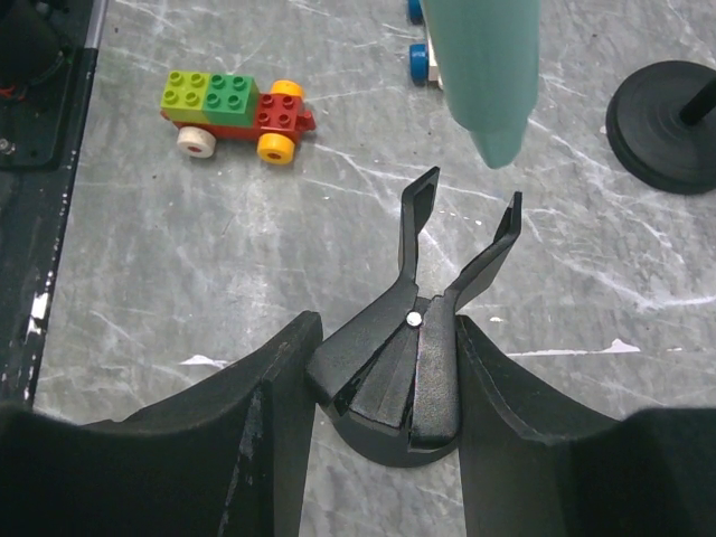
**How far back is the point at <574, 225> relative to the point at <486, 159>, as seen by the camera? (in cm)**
16.8 centimeters

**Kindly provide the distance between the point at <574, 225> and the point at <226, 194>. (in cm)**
27.2 centimeters

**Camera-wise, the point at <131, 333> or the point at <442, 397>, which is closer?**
The point at <442, 397>

